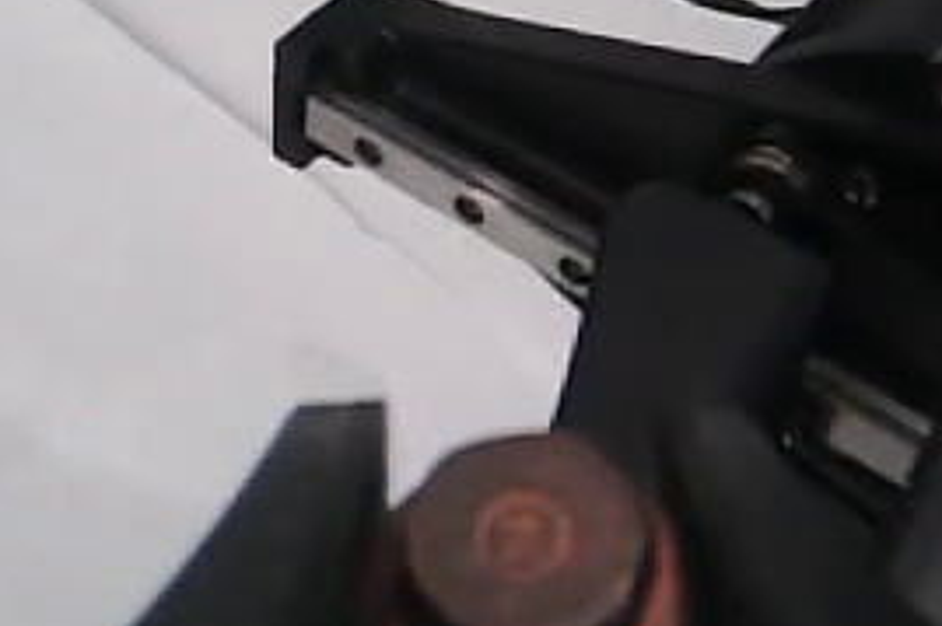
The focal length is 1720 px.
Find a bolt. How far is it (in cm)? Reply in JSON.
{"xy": [530, 550], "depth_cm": 8.7}
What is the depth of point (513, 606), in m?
0.084
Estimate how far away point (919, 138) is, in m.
0.166
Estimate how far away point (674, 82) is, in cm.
18.2
